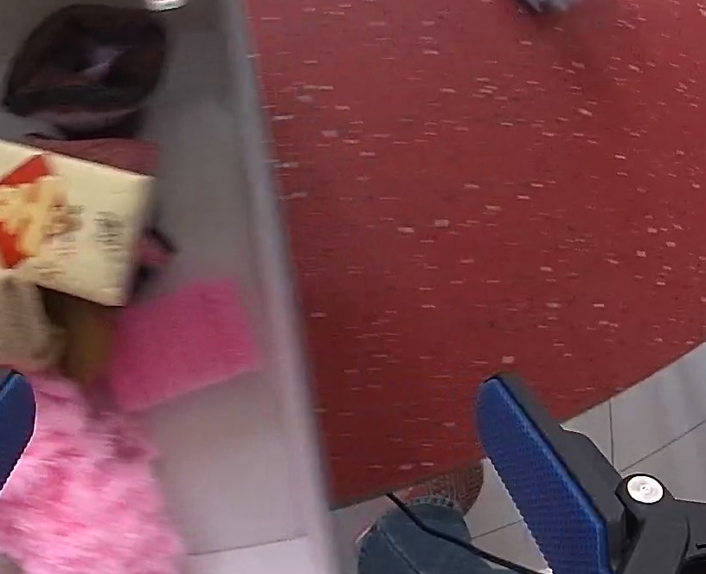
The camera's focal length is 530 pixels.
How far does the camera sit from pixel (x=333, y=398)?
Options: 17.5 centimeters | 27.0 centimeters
27.0 centimeters
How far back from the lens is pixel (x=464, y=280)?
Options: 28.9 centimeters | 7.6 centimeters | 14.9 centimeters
28.9 centimeters
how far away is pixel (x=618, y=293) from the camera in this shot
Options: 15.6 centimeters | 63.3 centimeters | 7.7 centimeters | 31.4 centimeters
31.4 centimeters
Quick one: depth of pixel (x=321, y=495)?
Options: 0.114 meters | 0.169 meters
0.169 meters
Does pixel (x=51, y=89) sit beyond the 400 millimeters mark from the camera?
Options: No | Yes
No
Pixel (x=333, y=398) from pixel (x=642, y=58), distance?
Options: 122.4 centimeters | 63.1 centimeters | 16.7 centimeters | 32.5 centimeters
32.5 centimeters
